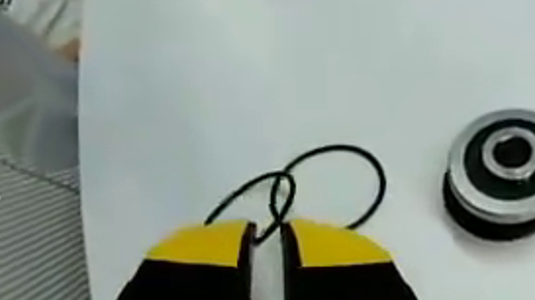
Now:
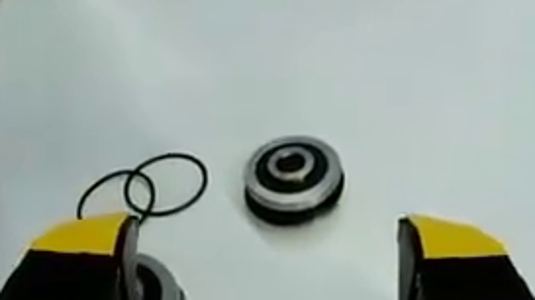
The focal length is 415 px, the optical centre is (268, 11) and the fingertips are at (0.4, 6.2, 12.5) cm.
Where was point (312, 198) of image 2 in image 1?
out of view
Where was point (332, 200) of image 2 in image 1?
out of view
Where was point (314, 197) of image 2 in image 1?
out of view
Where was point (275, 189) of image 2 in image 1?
[492, 192]
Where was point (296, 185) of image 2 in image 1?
[521, 185]
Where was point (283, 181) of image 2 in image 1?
[504, 179]
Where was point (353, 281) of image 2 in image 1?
out of view
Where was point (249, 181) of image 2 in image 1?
[455, 180]
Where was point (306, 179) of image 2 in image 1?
[534, 176]
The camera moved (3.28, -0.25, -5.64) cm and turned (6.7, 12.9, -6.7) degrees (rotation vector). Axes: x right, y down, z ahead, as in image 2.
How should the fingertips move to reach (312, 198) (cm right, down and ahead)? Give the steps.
Same point in image 1: out of view, so can't triangulate
Depth ≈ 15.4 cm
Right of the camera ≈ 1.8 cm
Down from the camera ≈ 7.5 cm
Offset = (right, down, depth) − fingertips = (1.8, 7.5, 15.4) − (0.4, 6.2, 12.5) = (1.4, 1.3, 2.9) cm
Between the fingers? no
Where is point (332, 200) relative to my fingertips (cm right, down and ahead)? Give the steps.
Same point in image 1: out of view, so can't triangulate
Depth ≈ 15.8 cm
Right of the camera ≈ 2.6 cm
Down from the camera ≈ 7.8 cm
Offset = (right, down, depth) − fingertips = (2.6, 7.8, 15.8) − (0.4, 6.2, 12.5) = (2.2, 1.6, 3.3) cm
Between the fingers? no
